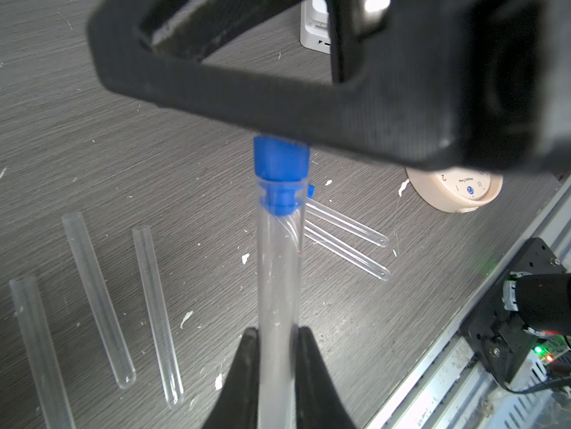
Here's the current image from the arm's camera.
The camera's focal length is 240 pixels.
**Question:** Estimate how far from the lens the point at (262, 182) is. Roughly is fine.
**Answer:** Around 7 centimeters.

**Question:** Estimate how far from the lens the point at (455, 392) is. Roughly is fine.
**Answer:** Around 28 centimeters.

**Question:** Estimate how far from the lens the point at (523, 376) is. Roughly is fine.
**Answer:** Around 30 centimeters.

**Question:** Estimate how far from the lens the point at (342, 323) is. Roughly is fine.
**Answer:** Around 27 centimeters.

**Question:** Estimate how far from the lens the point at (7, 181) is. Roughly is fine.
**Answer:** Around 21 centimeters.

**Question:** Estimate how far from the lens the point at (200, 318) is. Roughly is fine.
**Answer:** Around 23 centimeters.

